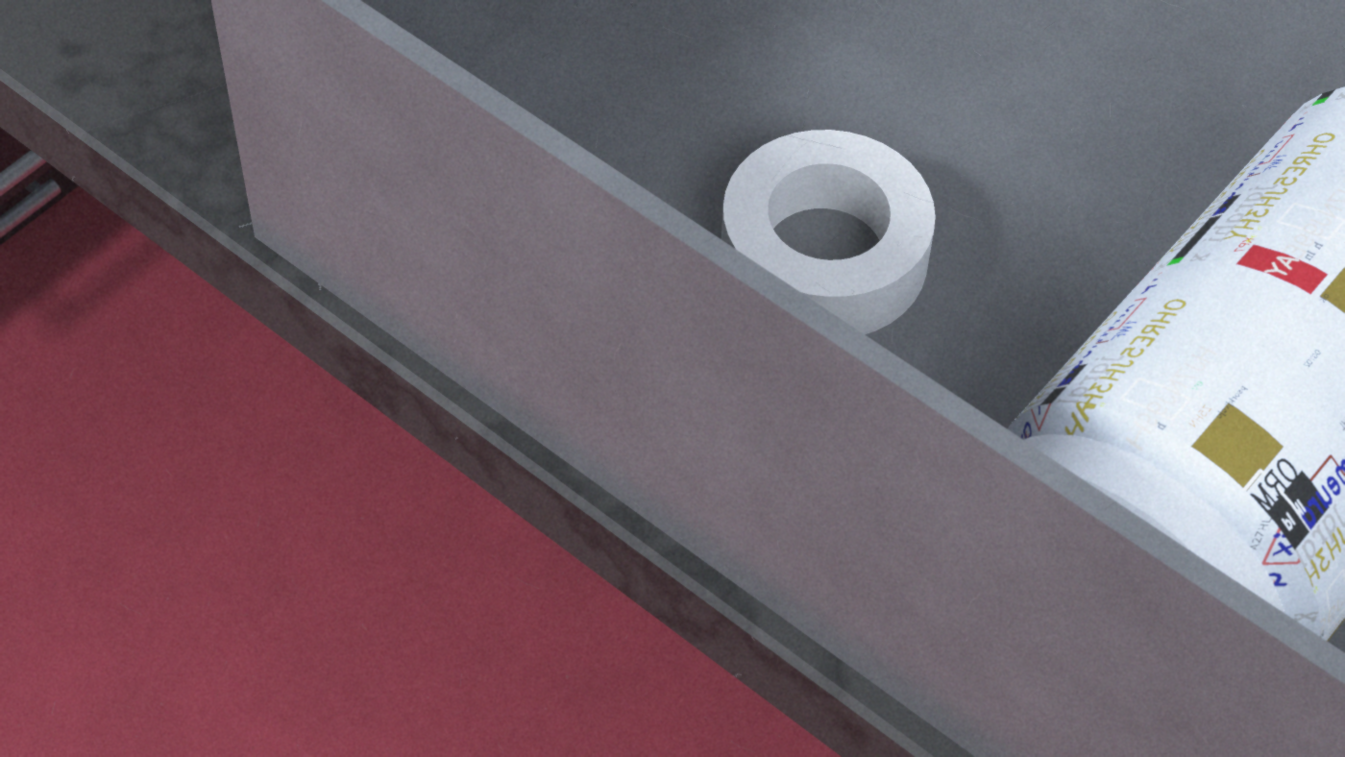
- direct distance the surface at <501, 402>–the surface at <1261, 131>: 23 centimeters
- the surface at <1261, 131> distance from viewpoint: 71 centimeters
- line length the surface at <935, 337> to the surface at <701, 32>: 12 centimeters
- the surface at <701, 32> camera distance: 73 centimeters
